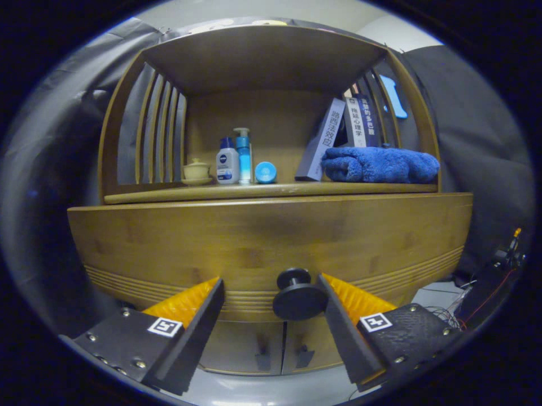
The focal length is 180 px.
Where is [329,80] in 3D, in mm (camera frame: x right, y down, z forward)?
(182, -443, 431)

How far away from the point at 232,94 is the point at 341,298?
66.6 cm

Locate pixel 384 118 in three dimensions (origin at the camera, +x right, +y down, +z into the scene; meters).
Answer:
(0.269, -0.233, 0.333)

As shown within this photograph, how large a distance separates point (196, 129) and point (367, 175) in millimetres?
529

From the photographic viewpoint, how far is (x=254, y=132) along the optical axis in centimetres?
53.2

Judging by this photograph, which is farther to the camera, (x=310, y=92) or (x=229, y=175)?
(x=310, y=92)

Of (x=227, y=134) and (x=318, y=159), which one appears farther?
(x=227, y=134)

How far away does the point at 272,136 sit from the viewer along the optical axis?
1.757 ft

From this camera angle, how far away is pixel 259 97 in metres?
0.519

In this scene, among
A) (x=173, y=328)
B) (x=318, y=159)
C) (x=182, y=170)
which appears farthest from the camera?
(x=182, y=170)

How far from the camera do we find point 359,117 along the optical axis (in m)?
0.369

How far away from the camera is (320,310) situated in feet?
0.358

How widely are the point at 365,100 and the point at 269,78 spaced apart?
28.7 centimetres

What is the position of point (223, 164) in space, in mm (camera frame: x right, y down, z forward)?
(-120, -113, 447)

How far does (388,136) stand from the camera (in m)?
0.337

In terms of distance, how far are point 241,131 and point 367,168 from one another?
1.288 ft

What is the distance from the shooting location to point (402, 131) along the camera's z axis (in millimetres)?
645

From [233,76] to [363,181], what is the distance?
1.608 feet

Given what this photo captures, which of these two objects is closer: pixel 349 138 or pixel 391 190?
pixel 391 190

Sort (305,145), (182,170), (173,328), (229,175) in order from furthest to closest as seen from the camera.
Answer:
(305,145) → (182,170) → (229,175) → (173,328)

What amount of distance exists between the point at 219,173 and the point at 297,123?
0.306m

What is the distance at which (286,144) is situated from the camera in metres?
0.540

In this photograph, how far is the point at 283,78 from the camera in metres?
0.439
